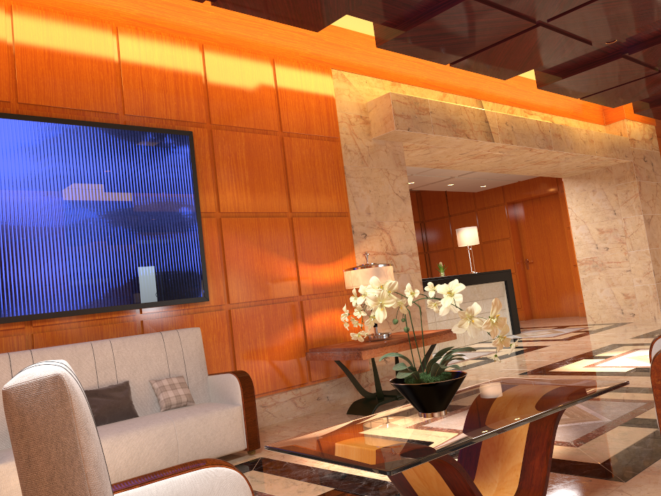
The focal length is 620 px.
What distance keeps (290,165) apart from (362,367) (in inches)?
83.9

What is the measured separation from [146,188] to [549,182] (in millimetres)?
10497

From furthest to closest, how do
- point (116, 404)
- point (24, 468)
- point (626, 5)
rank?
point (626, 5) > point (116, 404) > point (24, 468)

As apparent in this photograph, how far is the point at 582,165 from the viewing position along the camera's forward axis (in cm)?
1055

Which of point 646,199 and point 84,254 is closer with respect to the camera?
point 84,254

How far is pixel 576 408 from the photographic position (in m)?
4.69

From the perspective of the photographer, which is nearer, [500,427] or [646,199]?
[500,427]

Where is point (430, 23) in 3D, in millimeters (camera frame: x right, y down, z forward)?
(870, -1953, 5313)

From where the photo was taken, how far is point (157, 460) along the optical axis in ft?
12.9

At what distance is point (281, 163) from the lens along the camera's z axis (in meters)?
5.92

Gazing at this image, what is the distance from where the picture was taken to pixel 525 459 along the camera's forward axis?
272 cm

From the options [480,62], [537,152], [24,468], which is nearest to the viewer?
[24,468]

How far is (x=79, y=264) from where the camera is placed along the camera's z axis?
14.6ft

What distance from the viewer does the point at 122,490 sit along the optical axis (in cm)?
174

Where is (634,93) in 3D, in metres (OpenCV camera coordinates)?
(4.17, -2.11, 8.43)

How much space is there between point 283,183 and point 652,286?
7692 millimetres

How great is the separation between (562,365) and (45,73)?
5.81 m

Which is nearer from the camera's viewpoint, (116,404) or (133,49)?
(116,404)

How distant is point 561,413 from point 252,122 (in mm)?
3962

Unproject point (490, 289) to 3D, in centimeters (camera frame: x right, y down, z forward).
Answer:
(276, 72, 1074)

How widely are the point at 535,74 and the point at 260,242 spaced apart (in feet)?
14.2

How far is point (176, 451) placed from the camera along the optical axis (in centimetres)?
403

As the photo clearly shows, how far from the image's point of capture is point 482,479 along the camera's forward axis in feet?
9.28
